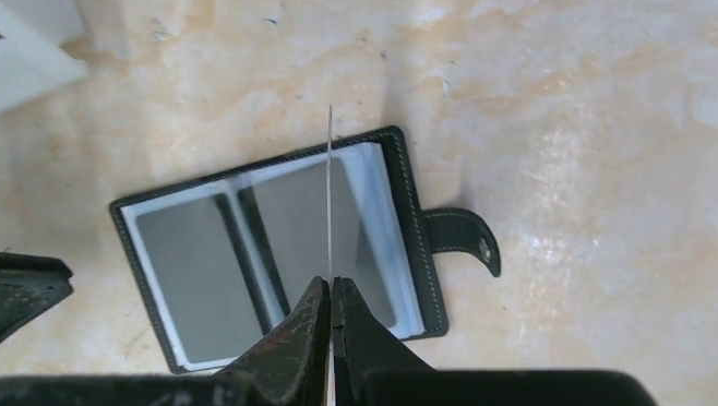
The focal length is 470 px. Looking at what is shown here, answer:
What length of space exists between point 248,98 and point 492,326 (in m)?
0.161

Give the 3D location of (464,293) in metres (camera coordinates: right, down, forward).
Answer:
(0.051, 0.044, 0.228)

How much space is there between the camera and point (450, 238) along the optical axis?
21.8cm

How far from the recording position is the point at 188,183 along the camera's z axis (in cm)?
23.6

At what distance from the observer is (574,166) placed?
0.674ft

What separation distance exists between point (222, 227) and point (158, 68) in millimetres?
84

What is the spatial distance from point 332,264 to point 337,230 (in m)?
0.017

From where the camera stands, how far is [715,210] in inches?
7.84

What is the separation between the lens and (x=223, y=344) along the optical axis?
0.245 m

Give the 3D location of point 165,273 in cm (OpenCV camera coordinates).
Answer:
(-10.1, 3.7, 24.2)

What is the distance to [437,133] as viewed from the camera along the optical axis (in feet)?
0.699

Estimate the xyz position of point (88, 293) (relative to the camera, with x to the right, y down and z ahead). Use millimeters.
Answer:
(-159, 53, 269)

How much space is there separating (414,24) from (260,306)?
151 millimetres

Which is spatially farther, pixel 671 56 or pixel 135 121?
pixel 135 121

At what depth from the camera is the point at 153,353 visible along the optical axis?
0.271 meters

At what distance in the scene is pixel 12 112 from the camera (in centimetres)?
25.1

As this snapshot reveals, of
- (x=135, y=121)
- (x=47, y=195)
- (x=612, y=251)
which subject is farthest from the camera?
(x=47, y=195)

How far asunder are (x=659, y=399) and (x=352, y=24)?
8.86 inches

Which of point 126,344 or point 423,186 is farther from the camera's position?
point 126,344

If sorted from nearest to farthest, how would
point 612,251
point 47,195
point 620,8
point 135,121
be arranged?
1. point 620,8
2. point 612,251
3. point 135,121
4. point 47,195

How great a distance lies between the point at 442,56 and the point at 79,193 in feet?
0.672

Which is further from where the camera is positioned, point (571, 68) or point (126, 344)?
point (126, 344)

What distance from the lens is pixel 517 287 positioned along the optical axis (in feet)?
0.728
